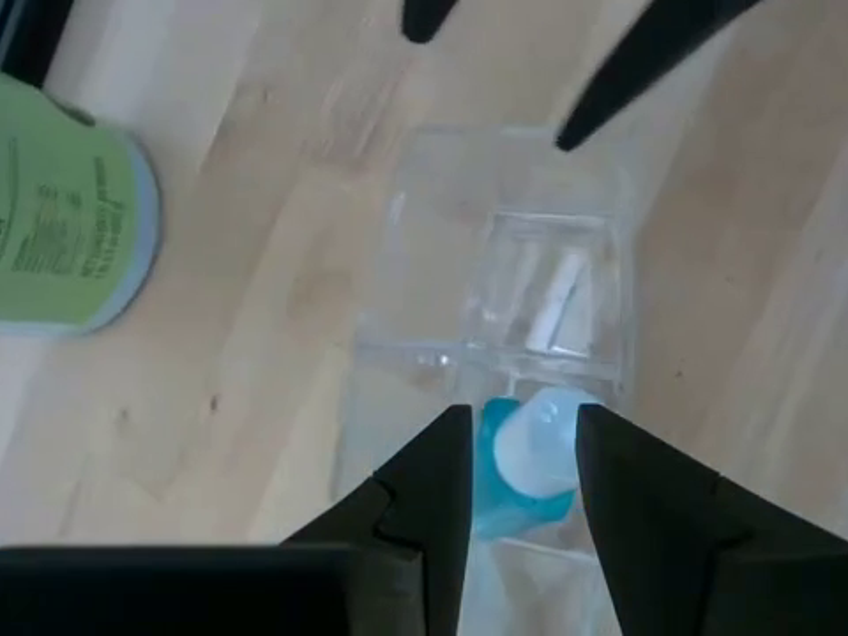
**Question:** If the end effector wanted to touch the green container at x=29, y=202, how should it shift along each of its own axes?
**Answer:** Left by 16.5 cm, up by 2.7 cm, forward by 10.5 cm.

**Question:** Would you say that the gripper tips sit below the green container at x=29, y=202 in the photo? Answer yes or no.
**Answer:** Yes.

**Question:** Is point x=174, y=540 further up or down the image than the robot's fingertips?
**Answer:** Down.

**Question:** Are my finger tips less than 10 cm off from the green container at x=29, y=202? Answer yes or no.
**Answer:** No.

